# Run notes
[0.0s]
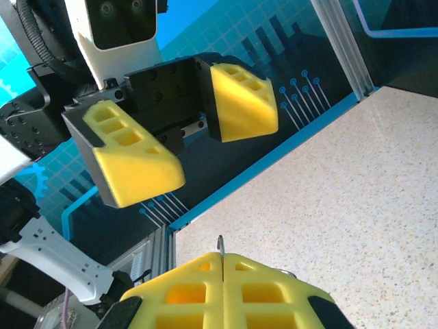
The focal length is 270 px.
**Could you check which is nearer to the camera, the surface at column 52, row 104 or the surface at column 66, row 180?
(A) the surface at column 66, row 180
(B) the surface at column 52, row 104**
B

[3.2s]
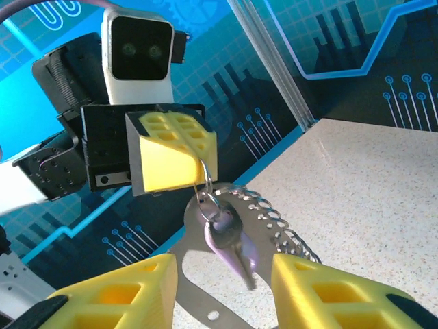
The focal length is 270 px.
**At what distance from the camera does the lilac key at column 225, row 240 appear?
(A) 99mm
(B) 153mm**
B

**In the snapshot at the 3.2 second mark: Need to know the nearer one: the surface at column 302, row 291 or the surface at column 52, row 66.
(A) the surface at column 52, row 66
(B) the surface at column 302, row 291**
B

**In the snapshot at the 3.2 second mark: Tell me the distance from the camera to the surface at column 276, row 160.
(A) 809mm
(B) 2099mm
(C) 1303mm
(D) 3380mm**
A

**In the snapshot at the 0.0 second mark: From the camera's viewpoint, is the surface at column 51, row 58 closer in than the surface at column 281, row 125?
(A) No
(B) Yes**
B

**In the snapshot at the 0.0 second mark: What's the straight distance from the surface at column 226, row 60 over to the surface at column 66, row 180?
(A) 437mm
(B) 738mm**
B

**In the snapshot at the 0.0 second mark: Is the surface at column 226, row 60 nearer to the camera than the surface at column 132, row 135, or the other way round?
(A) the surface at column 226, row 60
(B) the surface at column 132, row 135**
B

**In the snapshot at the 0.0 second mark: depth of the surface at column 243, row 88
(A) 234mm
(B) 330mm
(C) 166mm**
C

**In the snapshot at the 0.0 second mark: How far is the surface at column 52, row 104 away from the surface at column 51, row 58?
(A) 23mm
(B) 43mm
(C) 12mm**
B

